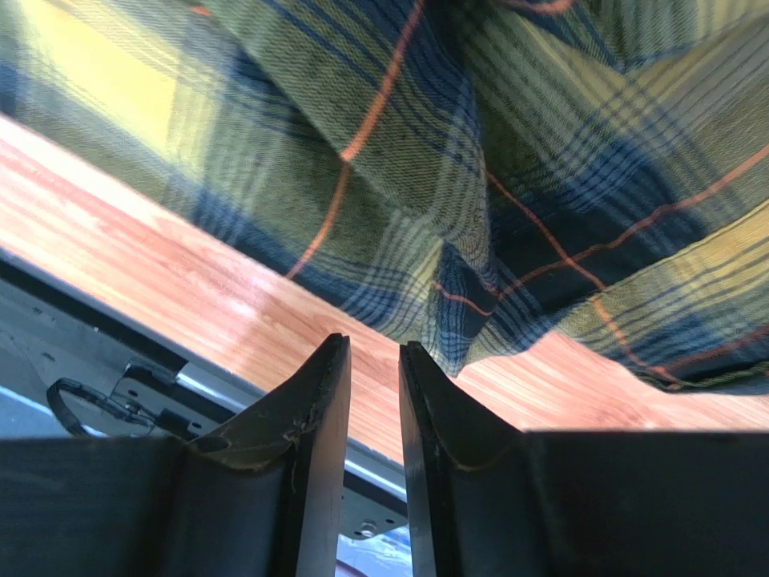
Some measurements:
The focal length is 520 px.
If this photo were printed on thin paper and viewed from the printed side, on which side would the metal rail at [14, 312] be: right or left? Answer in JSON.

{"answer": "left"}

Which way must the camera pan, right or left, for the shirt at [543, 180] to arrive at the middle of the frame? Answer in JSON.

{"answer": "right"}

